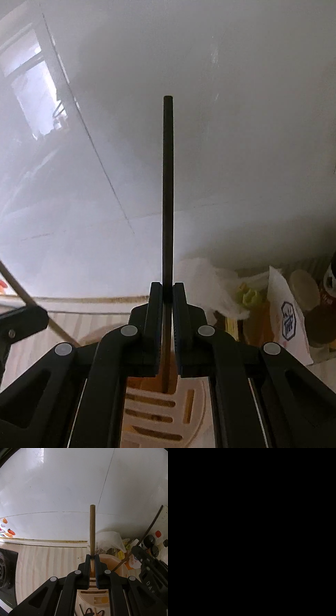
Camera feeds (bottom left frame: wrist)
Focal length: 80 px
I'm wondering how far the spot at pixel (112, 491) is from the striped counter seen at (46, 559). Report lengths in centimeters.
40.9 centimeters.
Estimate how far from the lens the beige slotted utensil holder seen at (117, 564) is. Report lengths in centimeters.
18.6 centimeters.
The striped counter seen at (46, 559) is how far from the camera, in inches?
14.2 inches.
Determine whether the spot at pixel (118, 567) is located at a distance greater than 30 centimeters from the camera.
No.
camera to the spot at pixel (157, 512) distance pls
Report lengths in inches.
7.9 inches.
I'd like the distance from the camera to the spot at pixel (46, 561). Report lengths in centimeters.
35.4 centimeters.
